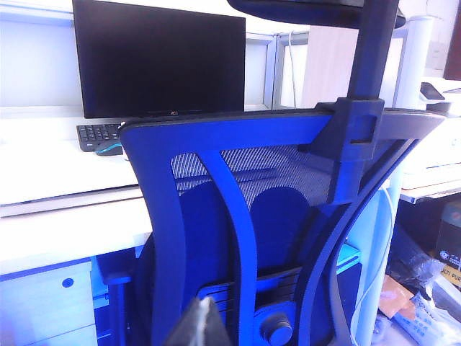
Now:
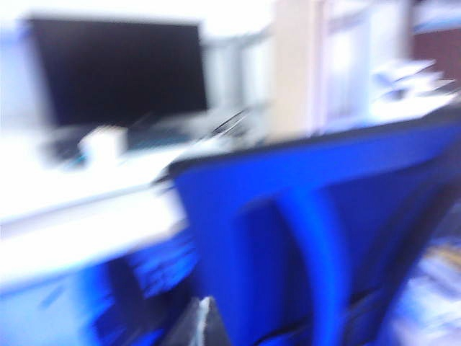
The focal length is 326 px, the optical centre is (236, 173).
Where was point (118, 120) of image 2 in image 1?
[153, 110]
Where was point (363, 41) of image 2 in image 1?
[409, 50]
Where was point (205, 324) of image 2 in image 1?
on the gripper
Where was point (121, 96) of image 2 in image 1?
[158, 87]
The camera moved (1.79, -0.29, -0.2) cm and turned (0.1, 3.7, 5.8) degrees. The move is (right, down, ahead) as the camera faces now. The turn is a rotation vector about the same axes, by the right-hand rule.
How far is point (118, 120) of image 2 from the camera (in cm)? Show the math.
Same point in image 1: (153, 110)
Lens distortion: small
With the camera's turn undone = (153, 110) rotated by (-0.1, -3.7, -5.8) degrees = (124, 119)
Disparity in x = 124 - 118 = 6 px, too small to triangulate
Depth ≈ 105.3 cm
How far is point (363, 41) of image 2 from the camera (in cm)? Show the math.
Same point in image 1: (409, 50)
Lens distortion: small
With the camera's turn undone = (409, 50) rotated by (-0.1, -3.7, -5.8) degrees = (370, 39)
Disparity in x = 370 - 363 = 7 px, too small to triangulate
Depth ≈ 89.1 cm
